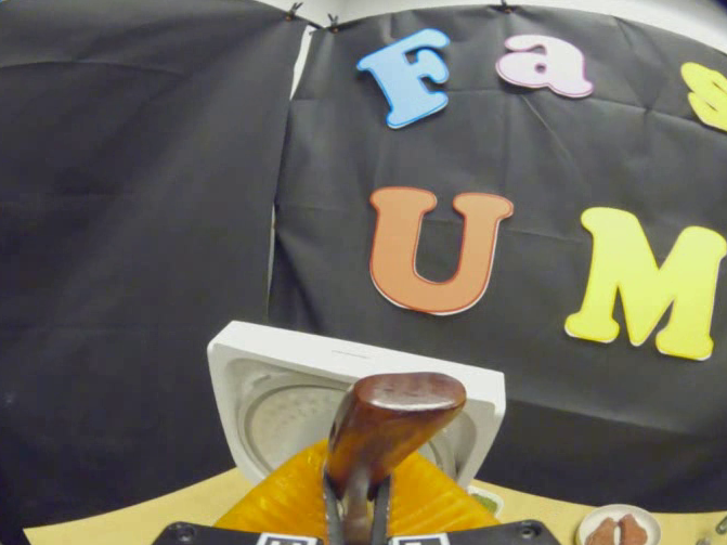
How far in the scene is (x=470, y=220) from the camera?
2.368 ft

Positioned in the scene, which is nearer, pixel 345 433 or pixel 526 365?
pixel 345 433

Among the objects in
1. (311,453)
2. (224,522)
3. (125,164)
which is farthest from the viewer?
(125,164)

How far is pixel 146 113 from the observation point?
2.619 feet

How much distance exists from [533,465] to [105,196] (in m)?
1.313

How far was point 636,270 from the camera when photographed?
1.801ft

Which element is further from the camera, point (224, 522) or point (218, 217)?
point (218, 217)

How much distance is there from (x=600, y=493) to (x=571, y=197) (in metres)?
0.737

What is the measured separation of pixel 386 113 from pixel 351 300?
0.556 m

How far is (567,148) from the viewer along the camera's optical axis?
0.636 metres

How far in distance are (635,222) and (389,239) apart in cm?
55.9

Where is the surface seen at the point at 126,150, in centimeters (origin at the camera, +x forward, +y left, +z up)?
(77.8, 67.3, 42.3)

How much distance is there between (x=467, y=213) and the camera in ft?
2.382

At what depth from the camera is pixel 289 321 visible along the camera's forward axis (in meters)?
0.874

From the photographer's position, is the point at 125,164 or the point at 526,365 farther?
the point at 125,164

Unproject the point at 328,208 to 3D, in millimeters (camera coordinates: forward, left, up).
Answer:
(846, 84, 180)

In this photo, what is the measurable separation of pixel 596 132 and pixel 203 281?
3.348ft

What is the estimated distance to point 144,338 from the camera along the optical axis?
783mm

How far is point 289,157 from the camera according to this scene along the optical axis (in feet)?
2.866

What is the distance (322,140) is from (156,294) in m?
0.630

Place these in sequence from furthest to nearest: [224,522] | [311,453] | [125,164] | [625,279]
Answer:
[125,164]
[625,279]
[311,453]
[224,522]

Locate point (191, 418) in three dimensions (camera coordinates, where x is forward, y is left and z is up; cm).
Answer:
(79.2, 47.2, -44.5)

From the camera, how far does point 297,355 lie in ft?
0.721
